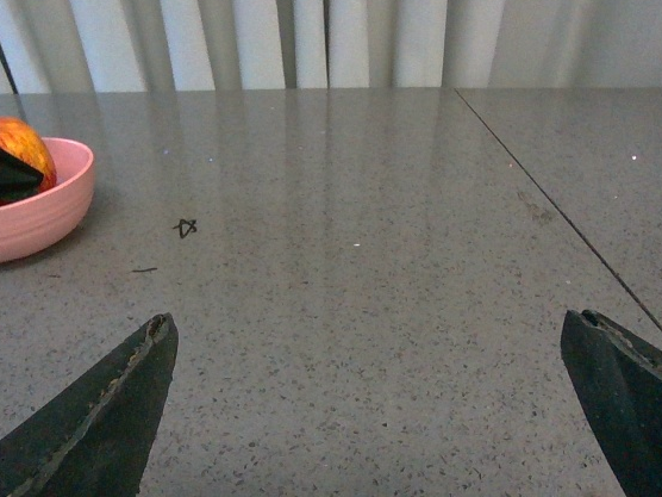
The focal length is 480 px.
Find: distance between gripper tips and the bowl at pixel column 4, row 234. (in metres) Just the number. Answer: 0.283
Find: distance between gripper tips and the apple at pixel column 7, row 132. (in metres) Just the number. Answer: 0.342
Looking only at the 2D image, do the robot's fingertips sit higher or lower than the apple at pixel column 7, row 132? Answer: lower
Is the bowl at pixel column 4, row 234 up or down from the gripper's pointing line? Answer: down
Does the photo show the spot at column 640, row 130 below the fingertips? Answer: no
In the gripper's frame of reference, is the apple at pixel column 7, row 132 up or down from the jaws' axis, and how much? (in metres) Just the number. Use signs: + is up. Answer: -0.048
